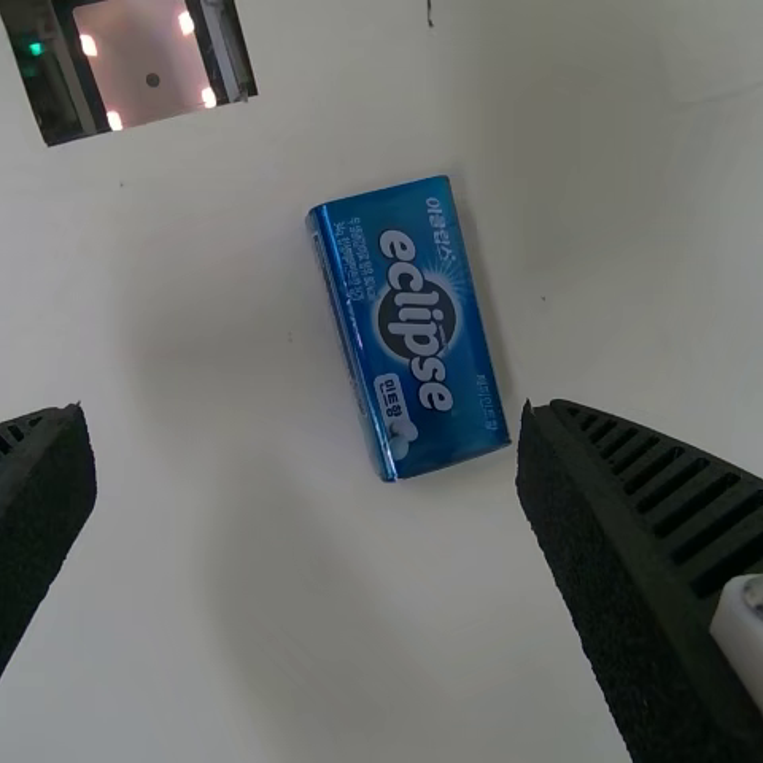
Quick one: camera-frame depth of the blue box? 6.5 in
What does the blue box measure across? 1.5 in
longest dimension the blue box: 3.0 in
